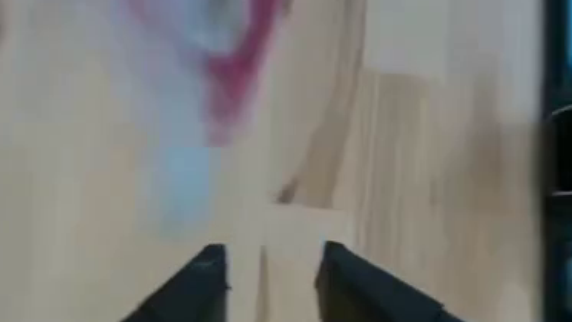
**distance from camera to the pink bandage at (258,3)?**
Approximately 0.252 m.

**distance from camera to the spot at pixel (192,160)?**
Approximately 0.230 m.

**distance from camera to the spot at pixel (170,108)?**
Approximately 0.231 m.

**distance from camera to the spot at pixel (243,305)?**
Approximately 0.224 m.

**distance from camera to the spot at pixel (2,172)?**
Approximately 0.206 m.

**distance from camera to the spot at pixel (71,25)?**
Approximately 0.226 m.

